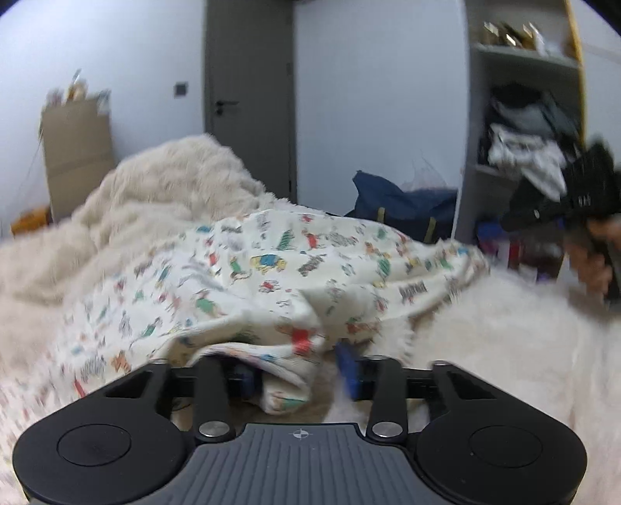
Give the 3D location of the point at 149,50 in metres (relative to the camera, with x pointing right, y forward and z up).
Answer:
(-0.988, 1.272, 1.459)

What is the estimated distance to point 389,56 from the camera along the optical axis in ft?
4.691

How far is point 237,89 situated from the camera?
5.820 ft

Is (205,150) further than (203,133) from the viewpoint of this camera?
No

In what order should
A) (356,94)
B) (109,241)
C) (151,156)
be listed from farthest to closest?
(356,94)
(151,156)
(109,241)

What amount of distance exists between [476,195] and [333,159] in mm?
1245

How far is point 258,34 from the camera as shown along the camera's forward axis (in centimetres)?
165.5

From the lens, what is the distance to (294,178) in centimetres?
241.6

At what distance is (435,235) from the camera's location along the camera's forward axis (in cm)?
124.8

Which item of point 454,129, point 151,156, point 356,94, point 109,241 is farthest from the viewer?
point 356,94

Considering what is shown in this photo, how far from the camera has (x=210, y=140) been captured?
27.13 inches

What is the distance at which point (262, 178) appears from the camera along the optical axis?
7.239 feet

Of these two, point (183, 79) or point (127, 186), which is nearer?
point (127, 186)

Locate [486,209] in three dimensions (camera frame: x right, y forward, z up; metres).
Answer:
(0.864, 1.146, 0.311)

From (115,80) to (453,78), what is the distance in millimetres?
2027

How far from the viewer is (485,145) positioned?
985 mm

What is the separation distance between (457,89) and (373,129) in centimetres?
65.8

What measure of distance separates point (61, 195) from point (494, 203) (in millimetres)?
2082

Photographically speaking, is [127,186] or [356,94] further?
[356,94]

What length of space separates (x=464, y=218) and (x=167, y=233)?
1150 mm

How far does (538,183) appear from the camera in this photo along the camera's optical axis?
0.783 metres

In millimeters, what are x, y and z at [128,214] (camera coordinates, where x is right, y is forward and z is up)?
(-353, 510, 125)

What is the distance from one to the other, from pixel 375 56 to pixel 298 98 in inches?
30.73
